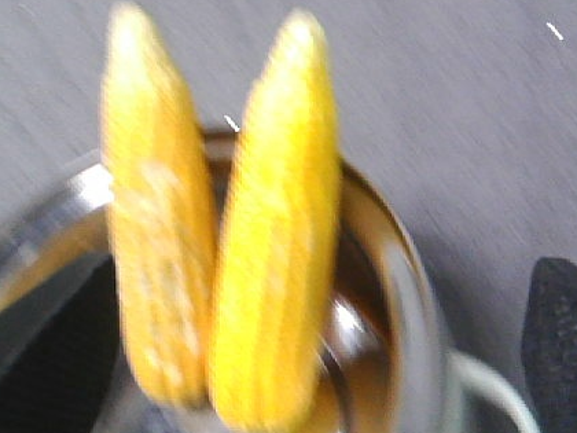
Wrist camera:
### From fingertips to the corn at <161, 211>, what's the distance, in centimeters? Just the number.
20.7

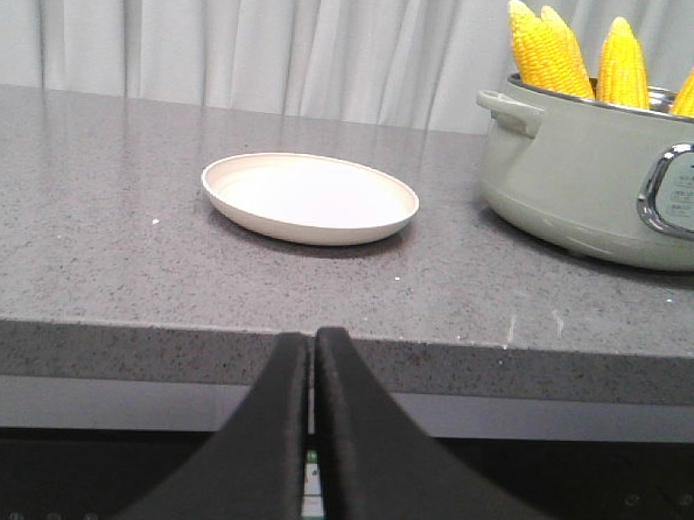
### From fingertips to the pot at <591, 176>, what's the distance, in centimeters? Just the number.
42.2

